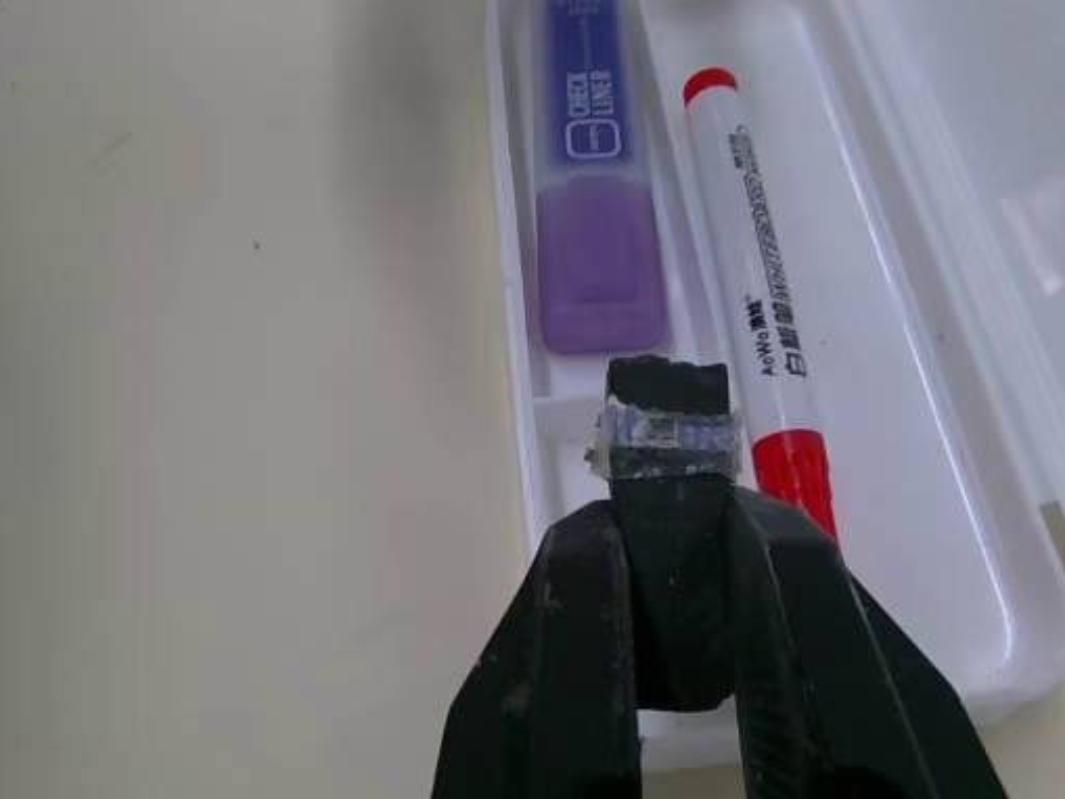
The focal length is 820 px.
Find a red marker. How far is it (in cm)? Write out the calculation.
Pixel: (775, 396)
Edges: (729, 311), (789, 299)
Span in pixels = √((789 − 729)² + (311 − 299)²) = 61 px
Real span ≈ 1.2 cm
Depth = focal length × real span / span in pixels = 820 × 1.2 / 61 = 16.1 cm
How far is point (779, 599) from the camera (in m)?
0.073
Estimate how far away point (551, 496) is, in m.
0.161
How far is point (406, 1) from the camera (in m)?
0.230
